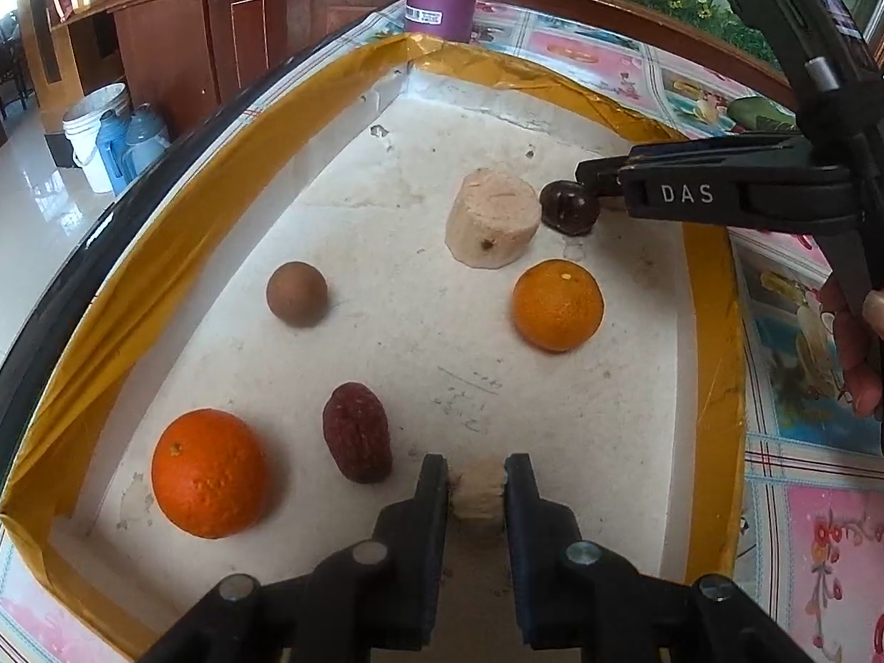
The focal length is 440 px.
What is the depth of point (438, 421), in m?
0.138
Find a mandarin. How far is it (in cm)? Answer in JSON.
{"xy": [557, 306], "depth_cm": 14.1}
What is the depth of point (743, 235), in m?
0.235
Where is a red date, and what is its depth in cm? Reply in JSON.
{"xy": [357, 432], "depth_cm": 11.7}
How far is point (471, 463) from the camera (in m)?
0.127
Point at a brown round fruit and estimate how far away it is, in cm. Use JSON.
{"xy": [296, 295], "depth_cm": 13.4}
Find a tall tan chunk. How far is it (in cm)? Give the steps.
Pixel: (493, 218)
Edges: (453, 203), (532, 238)
Size in pixels = √((532 − 453)² + (238 − 203)²) = 86 px
True size ≈ 3.3 cm
Depth = focal length × true size / size in pixels = 440 × 3.3 / 86 = 16.9 cm
